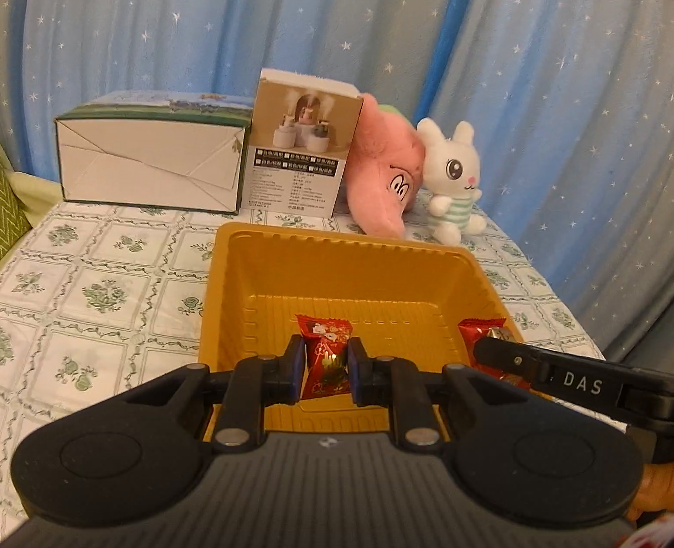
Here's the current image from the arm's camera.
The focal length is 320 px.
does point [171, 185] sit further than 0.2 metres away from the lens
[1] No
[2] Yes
[2] Yes
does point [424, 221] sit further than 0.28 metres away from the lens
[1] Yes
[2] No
[1] Yes
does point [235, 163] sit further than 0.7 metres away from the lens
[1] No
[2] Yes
[1] No
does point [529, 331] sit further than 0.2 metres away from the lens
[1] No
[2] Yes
[2] Yes
